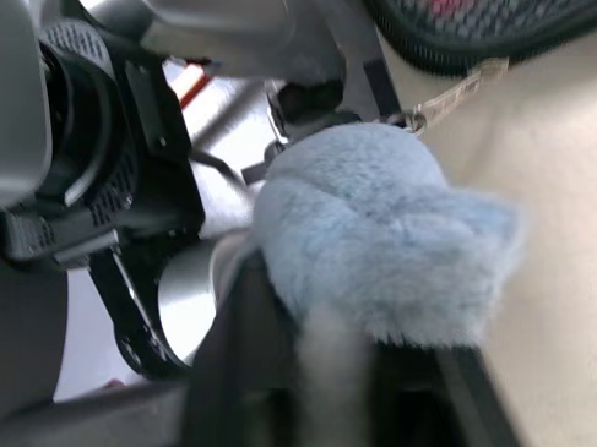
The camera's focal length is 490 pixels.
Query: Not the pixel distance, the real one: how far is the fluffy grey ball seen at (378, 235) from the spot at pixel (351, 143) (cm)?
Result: Close to 2.3 centimeters.
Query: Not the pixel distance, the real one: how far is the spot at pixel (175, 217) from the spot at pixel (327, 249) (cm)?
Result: Close to 8.1 centimeters.
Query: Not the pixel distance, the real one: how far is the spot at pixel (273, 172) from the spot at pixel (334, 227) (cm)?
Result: Close to 2.6 centimeters.
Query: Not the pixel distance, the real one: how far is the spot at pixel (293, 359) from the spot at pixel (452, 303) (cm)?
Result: Close to 2.2 centimeters.
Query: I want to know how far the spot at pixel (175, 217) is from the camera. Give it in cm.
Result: Somewhere near 13.6 centimeters.
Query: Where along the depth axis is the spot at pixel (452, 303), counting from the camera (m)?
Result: I'd estimate 0.060 meters.
